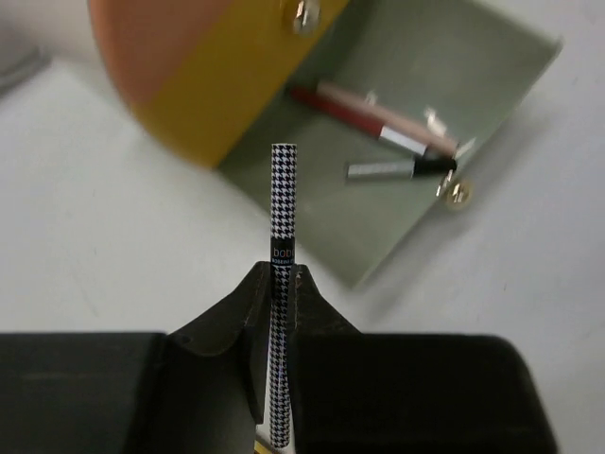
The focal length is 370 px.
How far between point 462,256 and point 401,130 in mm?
115

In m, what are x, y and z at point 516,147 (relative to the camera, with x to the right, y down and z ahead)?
(0.187, -0.071, 0.311)

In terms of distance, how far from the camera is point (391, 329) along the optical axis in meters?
0.301

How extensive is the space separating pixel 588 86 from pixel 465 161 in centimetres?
12.7

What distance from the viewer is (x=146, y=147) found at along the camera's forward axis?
1.302 feet

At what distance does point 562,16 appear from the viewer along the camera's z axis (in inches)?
12.89

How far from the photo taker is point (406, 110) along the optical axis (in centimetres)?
31.8

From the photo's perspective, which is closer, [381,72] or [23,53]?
[381,72]

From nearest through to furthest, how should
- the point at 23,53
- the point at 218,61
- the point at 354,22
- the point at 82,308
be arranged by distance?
1. the point at 218,61
2. the point at 354,22
3. the point at 82,308
4. the point at 23,53

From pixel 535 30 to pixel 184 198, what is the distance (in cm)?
31.6

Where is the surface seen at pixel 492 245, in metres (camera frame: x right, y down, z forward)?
(0.160, 0.012, 0.298)

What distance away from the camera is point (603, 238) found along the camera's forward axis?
0.281 metres

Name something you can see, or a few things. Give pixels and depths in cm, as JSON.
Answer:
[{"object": "open drawer", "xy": [359, 218], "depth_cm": 32.7}, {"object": "houndstooth pencil", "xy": [284, 208], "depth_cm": 13.4}, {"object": "silver-black stick", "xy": [397, 167], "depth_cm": 31.2}]

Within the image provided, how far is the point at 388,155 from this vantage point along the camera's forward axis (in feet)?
1.049

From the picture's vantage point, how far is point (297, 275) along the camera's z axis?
0.412 feet

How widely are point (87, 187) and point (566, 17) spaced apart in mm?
495

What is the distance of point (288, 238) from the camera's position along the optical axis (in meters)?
0.135

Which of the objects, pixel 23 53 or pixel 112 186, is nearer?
pixel 112 186
